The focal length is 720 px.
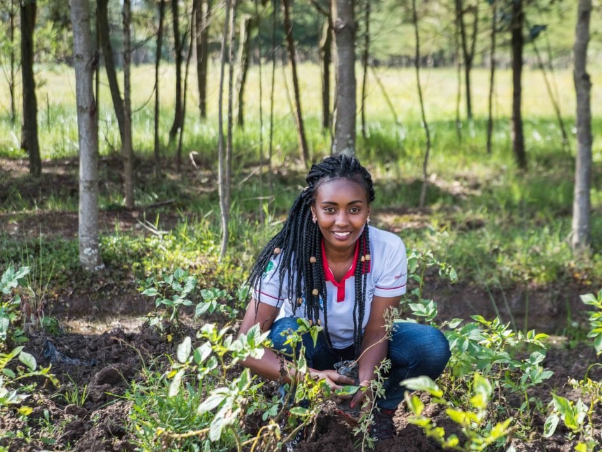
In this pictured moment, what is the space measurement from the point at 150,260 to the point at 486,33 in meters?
11.7

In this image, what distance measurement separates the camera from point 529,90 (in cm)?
1925

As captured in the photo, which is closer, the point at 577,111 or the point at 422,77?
the point at 577,111

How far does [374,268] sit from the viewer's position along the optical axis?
283 centimetres

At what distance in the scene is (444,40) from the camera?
607 inches

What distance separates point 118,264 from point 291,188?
7.16 ft

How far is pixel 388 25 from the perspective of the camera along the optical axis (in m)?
10.0

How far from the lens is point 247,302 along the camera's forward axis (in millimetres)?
4224

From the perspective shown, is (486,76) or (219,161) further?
(486,76)

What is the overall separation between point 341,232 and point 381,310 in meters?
0.35

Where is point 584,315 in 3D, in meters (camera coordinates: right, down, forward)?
(2.06, 0.65, 5.22)

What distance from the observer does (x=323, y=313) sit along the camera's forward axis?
288 cm

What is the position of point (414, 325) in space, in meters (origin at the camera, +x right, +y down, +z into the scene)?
(0.45, 0.40, 2.89)

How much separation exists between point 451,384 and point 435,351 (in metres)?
0.48

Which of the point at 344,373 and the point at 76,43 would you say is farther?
the point at 76,43

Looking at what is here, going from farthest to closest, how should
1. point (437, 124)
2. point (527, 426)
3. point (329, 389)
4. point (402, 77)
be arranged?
point (402, 77), point (437, 124), point (527, 426), point (329, 389)

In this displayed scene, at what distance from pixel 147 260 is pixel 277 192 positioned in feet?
7.97

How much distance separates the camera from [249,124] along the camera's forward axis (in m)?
9.66

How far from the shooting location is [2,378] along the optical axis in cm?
217

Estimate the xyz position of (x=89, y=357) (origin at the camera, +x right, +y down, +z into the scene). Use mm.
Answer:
(-1021, 636, 3500)

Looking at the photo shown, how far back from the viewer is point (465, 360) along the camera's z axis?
2.67 meters

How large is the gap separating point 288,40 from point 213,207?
71.0 inches

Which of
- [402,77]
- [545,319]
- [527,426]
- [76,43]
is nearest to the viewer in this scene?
[527,426]
